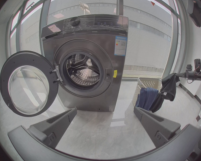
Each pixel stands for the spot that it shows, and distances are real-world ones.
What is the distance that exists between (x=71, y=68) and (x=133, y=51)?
1.11 metres

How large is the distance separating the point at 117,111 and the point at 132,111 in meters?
0.18

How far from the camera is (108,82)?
43.6 centimetres

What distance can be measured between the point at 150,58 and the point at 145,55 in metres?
0.16

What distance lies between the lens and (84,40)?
30.1 cm

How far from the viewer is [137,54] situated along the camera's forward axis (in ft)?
3.36

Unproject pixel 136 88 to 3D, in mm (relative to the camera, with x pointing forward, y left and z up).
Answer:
(660, -429, -107)

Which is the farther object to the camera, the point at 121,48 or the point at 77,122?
the point at 77,122

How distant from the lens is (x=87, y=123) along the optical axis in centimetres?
53.4

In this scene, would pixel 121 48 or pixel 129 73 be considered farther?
pixel 129 73

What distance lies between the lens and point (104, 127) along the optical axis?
50.8cm

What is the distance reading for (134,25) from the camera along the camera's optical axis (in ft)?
2.44

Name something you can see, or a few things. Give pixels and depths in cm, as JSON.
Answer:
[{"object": "steel drum", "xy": [83, 73], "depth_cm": 71.7}]

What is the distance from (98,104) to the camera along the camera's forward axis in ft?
1.86

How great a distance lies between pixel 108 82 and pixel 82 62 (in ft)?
1.29

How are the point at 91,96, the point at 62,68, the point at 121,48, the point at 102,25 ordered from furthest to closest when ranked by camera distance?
the point at 91,96 > the point at 62,68 > the point at 121,48 > the point at 102,25

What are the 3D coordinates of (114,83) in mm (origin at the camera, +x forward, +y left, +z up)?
(432, -103, -20)

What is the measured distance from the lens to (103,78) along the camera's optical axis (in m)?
0.42
